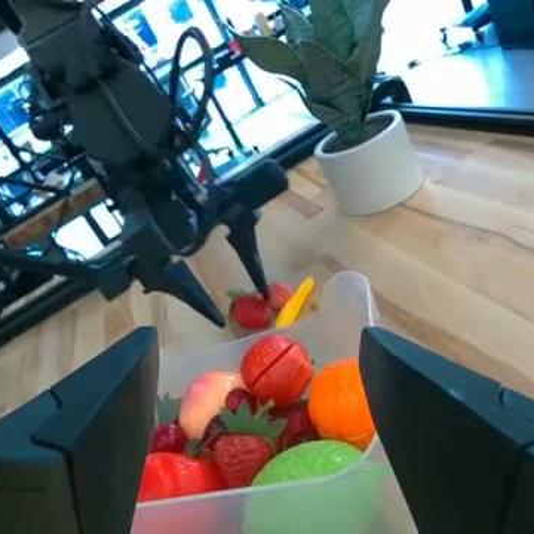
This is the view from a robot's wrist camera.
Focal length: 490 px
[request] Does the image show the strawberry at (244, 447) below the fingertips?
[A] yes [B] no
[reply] A
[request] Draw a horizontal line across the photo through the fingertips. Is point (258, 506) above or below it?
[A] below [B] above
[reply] A
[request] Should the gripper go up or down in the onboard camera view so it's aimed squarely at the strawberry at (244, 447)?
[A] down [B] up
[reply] A
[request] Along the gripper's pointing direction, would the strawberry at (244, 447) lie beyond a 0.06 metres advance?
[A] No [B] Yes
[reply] B
